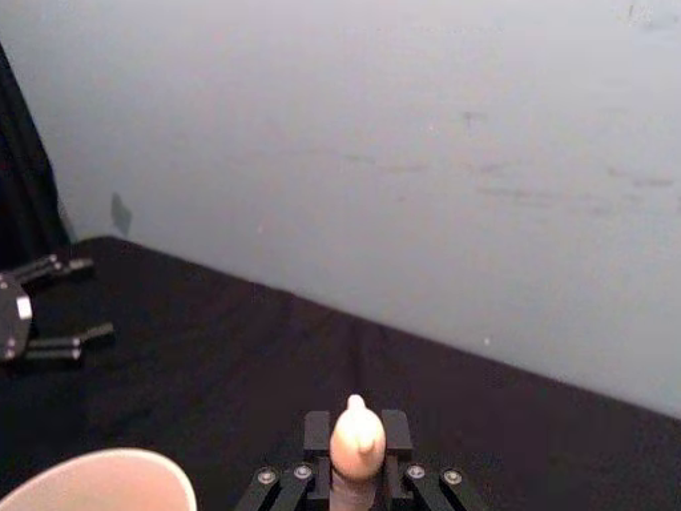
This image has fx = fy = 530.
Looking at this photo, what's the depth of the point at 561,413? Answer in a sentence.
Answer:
The distance between the lens and the point at 561,413 is 40.8 centimetres.
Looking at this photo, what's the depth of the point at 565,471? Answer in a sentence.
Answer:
The distance between the lens and the point at 565,471 is 36.0 centimetres.
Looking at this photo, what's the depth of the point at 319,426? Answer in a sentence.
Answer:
The distance between the lens and the point at 319,426 is 14.9 centimetres.
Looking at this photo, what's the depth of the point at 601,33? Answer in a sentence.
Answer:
The distance between the lens and the point at 601,33 is 33.2 centimetres.
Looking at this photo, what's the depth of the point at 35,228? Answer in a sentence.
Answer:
The distance between the lens and the point at 35,228 is 93.5 centimetres.
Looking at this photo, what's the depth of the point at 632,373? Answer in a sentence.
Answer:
The distance between the lens and the point at 632,373 is 41.1 centimetres.
